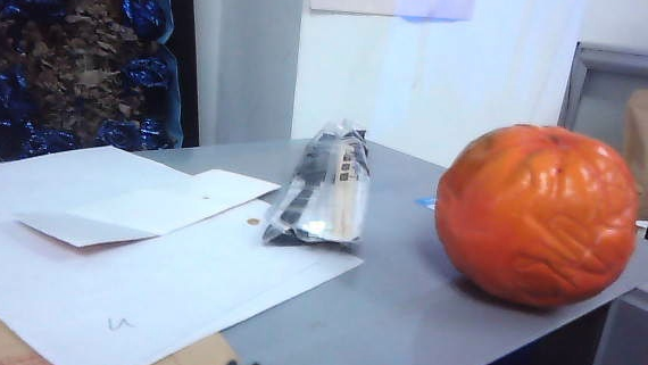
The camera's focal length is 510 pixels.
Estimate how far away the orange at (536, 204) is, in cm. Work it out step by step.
True size ≈ 7.2 cm
Endpoints: (530, 305), (541, 126)
Size in the image = √((541 - 530)² + (305 - 126)²) = 179 px
Distance = focal length · true size / size in the image = 510 · 7.2 / 179 = 20.5 cm
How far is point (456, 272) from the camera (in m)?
0.241
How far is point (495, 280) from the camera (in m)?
0.204
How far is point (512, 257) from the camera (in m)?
0.194
